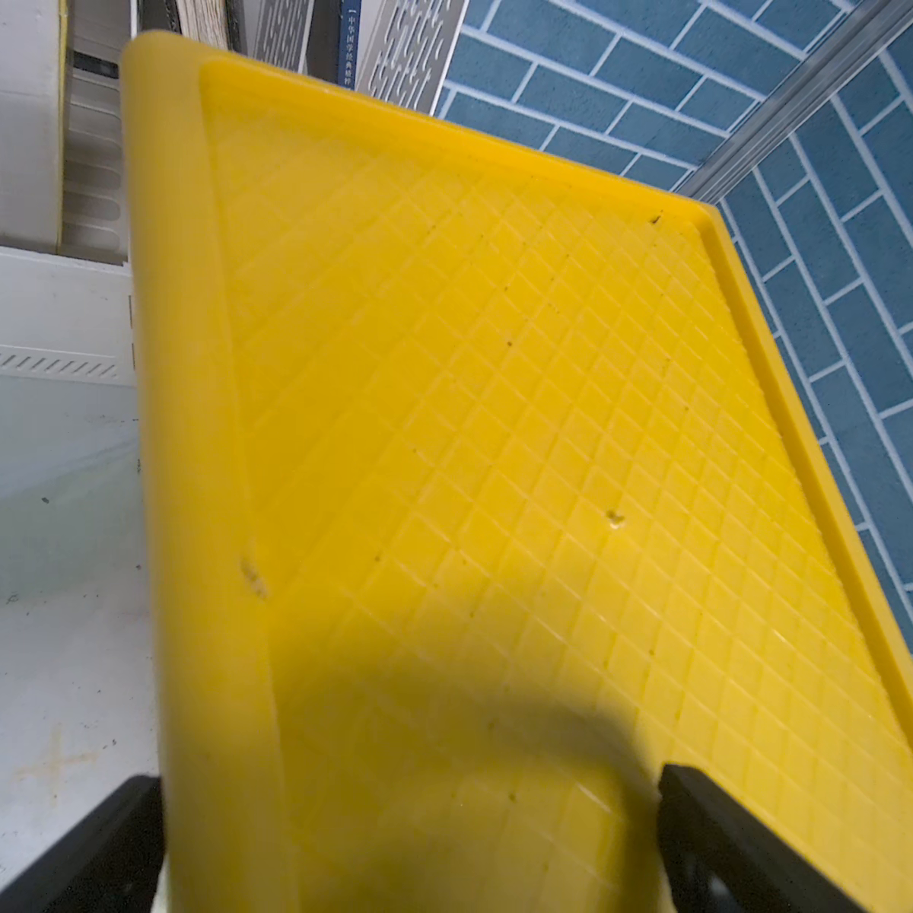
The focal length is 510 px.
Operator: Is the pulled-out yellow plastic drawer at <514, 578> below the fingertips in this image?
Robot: no
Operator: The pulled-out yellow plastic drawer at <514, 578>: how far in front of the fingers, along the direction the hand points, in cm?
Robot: 1.7
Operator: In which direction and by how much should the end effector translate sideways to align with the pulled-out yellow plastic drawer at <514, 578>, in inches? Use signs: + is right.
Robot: +0.8
